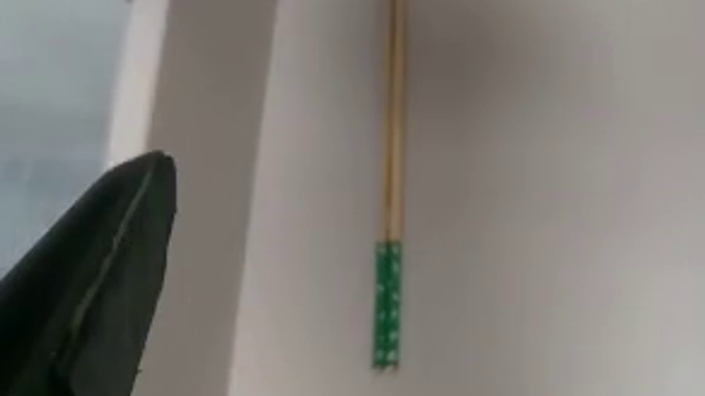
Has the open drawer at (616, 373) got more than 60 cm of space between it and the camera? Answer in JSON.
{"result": false}
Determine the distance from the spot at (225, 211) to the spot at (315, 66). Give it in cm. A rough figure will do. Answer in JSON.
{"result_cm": 11}
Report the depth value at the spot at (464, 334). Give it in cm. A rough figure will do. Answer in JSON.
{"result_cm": 44}
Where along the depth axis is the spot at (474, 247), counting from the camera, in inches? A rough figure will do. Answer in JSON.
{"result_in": 18}
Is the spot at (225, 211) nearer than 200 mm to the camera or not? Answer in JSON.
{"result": false}
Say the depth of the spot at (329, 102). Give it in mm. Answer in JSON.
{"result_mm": 475}
